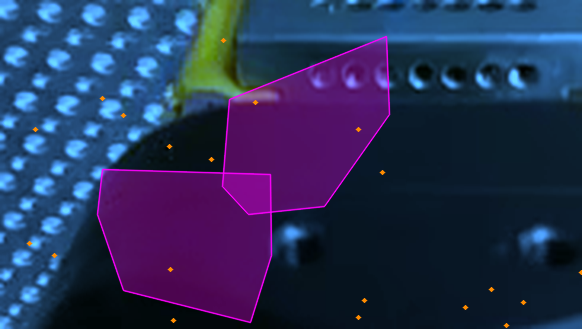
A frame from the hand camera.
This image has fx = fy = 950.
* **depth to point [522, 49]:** 0.117m.
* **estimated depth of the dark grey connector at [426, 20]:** 0.121m.
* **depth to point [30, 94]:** 0.420m.
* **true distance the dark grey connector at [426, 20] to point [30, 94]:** 0.325m.
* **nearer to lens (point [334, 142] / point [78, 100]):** Point [334, 142].
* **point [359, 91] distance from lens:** 0.124m.
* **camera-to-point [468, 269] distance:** 0.075m.
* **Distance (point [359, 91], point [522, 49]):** 0.022m.
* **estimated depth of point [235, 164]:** 0.089m.
